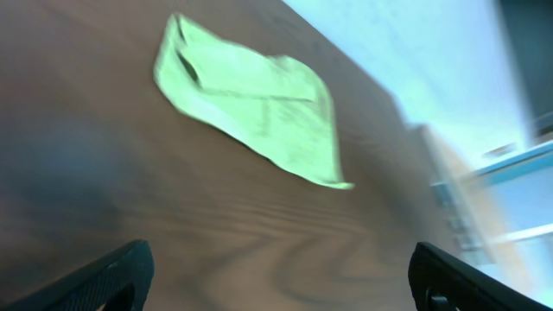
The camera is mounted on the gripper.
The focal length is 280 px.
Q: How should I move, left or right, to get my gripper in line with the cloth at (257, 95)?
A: left
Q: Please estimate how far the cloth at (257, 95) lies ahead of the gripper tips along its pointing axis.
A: 30.6 cm
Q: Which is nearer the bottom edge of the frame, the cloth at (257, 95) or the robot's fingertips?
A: the robot's fingertips
